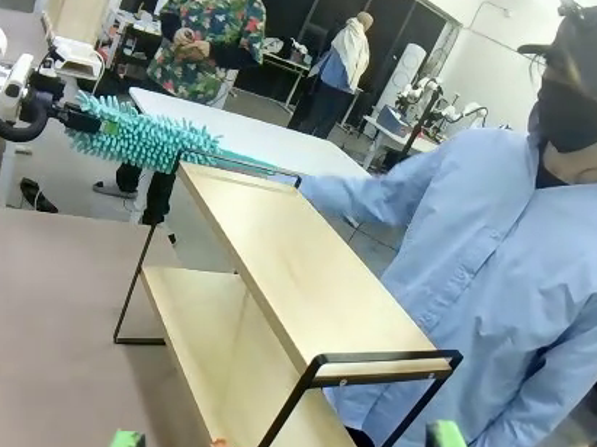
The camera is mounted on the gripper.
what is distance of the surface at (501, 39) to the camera approx. 5.33 m
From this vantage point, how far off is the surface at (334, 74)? approx. 4.53 m
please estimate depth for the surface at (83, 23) approx. 1.99 m
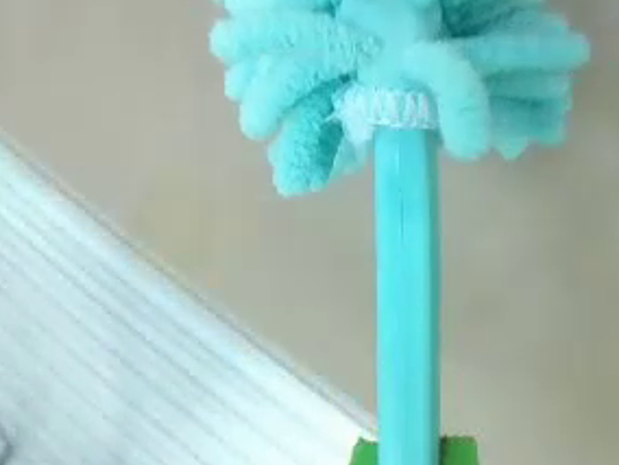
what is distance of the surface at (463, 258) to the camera approx. 0.31 m
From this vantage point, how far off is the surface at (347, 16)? approx. 0.12 m
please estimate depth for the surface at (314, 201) approx. 0.34 m
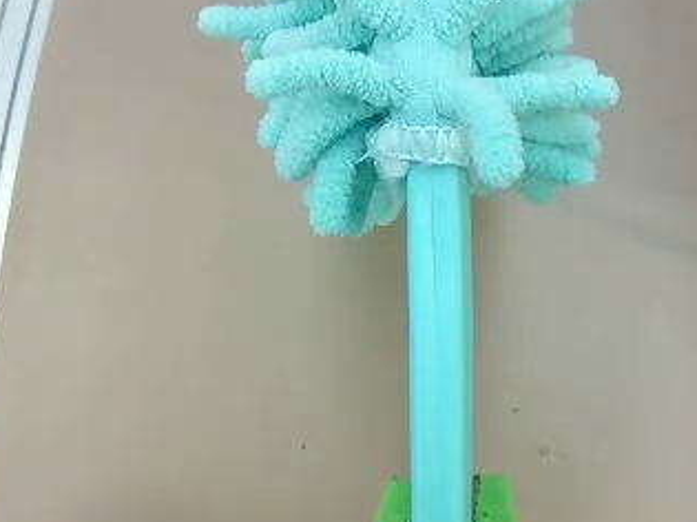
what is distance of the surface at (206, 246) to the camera approx. 0.41 m
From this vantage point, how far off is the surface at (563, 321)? approx. 0.36 m
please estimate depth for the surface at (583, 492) approx. 0.35 m
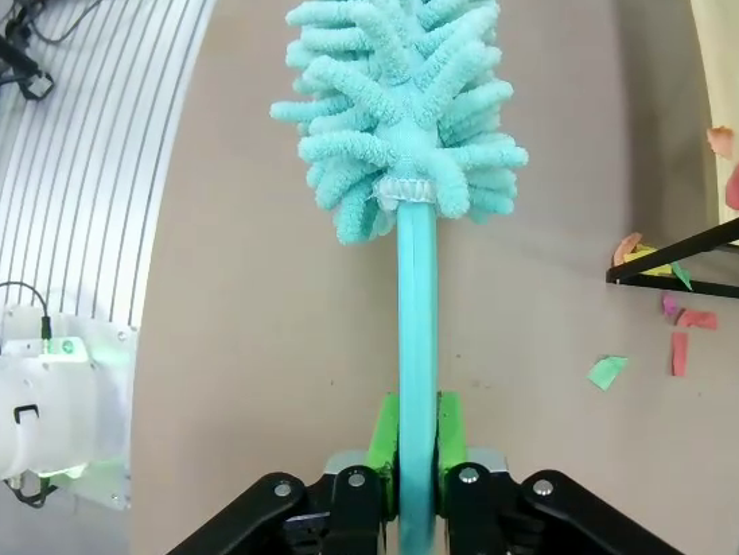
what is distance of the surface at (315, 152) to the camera approx. 0.13 m
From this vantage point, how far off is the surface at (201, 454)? approx. 0.40 m
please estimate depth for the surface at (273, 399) approx. 0.40 m
